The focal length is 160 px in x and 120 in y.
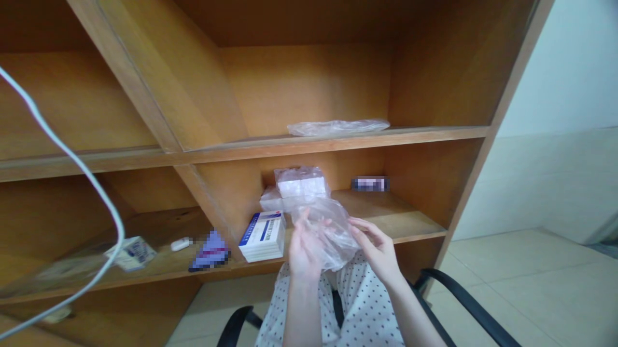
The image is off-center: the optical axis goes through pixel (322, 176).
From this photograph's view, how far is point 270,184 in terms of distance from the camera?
2.090ft

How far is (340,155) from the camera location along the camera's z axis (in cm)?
64.0

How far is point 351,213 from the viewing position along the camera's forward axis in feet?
1.772

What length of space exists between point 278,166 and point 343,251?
456 mm

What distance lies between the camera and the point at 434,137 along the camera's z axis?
0.278m

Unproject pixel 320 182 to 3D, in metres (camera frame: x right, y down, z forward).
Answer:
(-0.005, 0.028, 0.516)

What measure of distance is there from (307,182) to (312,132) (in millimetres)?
227

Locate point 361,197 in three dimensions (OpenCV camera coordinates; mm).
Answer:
(159, 120, 643)

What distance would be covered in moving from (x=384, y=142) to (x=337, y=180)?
0.444 meters

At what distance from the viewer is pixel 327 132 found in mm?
358

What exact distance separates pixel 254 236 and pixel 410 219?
1.410ft

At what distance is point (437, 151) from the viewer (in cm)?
39.8

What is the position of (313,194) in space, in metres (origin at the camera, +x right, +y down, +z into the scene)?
(-0.030, 0.086, 0.536)

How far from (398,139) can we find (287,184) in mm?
355

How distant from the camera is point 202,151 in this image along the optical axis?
0.757 ft

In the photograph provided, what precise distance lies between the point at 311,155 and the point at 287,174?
0.166m

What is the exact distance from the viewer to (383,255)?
249mm

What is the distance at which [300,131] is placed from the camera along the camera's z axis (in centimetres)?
34.9
